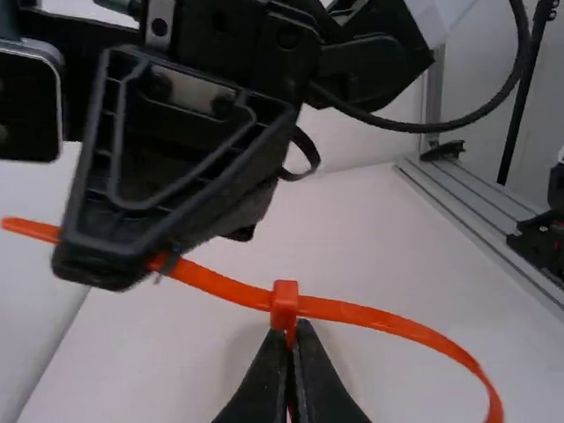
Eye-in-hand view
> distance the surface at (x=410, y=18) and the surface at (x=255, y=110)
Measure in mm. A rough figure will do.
143 mm.
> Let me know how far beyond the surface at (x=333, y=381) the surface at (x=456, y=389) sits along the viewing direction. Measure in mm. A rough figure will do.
300 mm.
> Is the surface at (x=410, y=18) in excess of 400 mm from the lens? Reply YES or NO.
NO.
